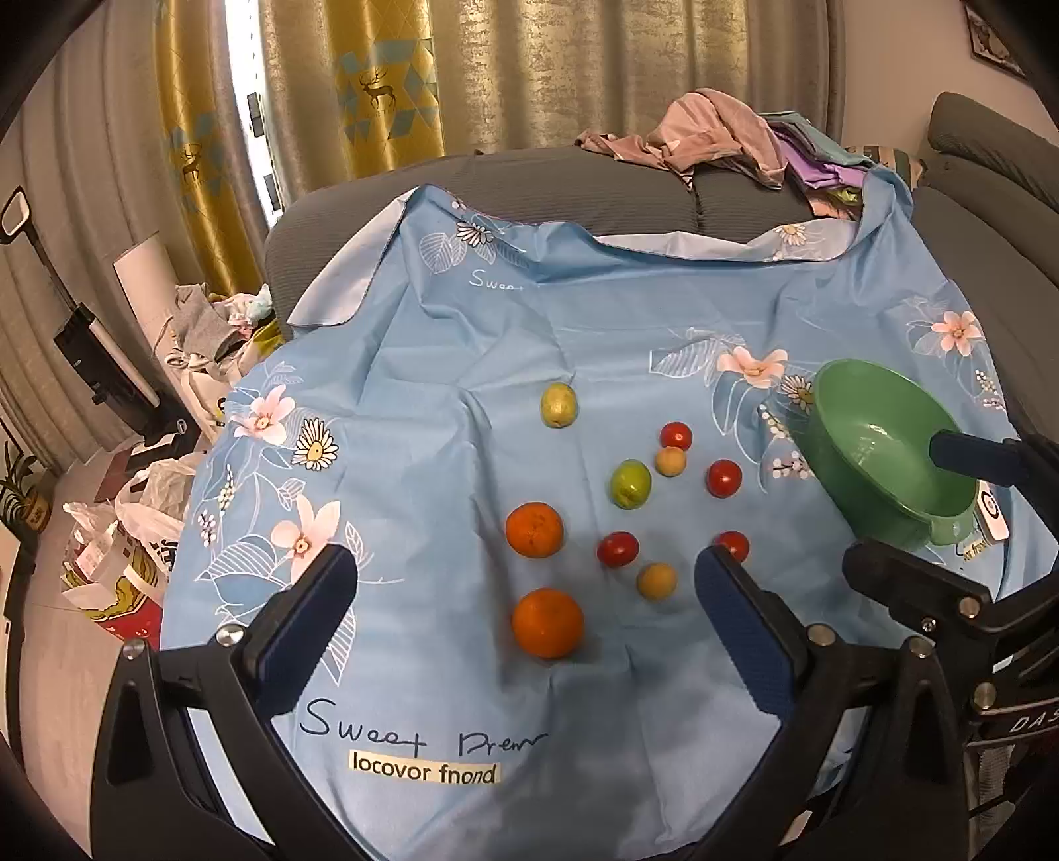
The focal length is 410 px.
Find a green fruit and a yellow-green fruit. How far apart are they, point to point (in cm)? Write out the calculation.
Green fruit: pixel (630, 482), depth ≈ 30.2 cm
Yellow-green fruit: pixel (556, 402), depth ≈ 37.1 cm
Gap in the image plane ≈ 8.4 cm
Depth gap = 37.1 - 30.2 = 6.9 cm
Total distance = sqrt(gap in the image plane^2 + depth gap^2) = sqrt(8.4^2 + 6.9^2) = 10.9 cm
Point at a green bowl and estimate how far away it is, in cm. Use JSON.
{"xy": [873, 422], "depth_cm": 33.0}
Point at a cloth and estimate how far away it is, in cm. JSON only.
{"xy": [391, 434], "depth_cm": 36.7}
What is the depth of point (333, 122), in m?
0.698
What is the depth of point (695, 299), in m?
0.536
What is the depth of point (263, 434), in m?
0.394
